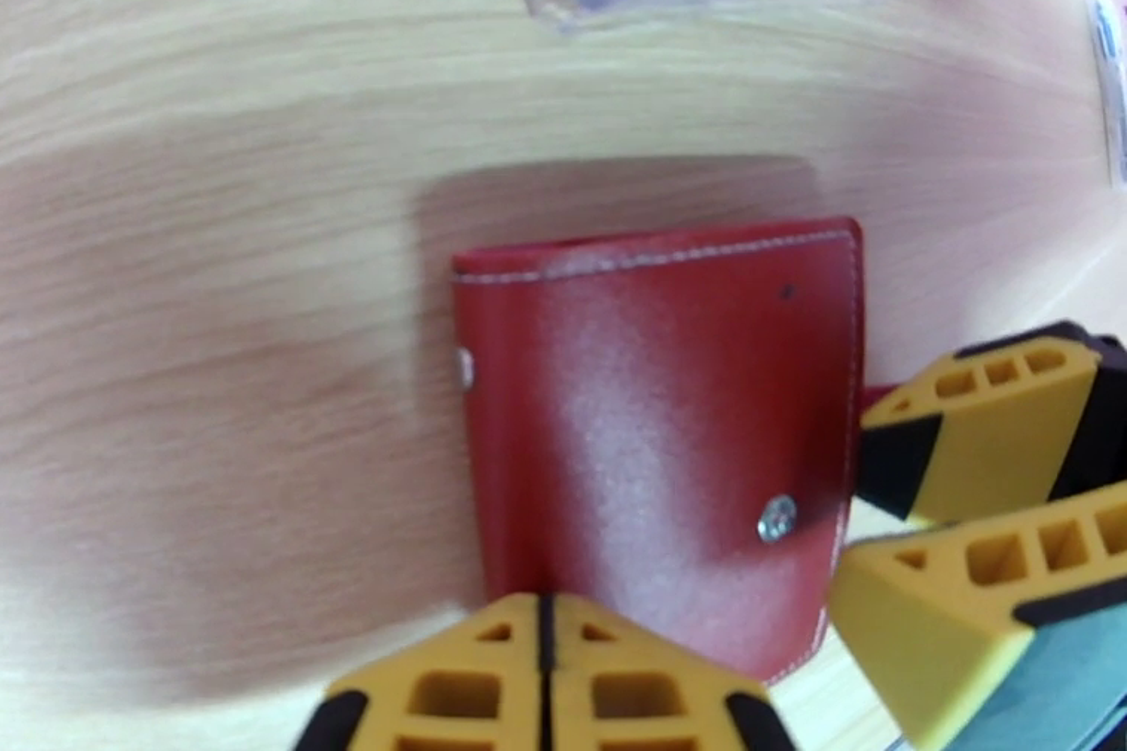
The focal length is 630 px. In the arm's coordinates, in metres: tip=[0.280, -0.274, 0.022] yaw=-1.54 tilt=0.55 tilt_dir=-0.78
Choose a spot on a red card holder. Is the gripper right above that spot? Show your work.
Red card holder: pixel (662, 385)
Going straight down, the gripper lands at: (515, 572)
Offset right in the image ≈ 0.016 m
Offset up in the image ≈ 0.038 m
Image right, in the arm's axes = (cos(yaw), sin(yaw)) = (cos(-1.54), sin(-1.54)) = (0.031, -1.000)
Image up, in the arm's axes = (-sin(yaw), cos(yaw)) = (1.000, 0.031)
Move = offset right * image right + offset up * image up = 0.016 * (0.031, -1.000) + 0.038 * (1.000, 0.031) = (0.038, -0.015) m
Target = tip + move = (0.280, -0.274) + (0.038, -0.015) = (0.318, -0.289) m
Distance to move = sqrt(0.038^2 + (-0.015)^2) = 0.041 m
Lined up (within 0.02 m)? 0.041 >= 0.02, so no
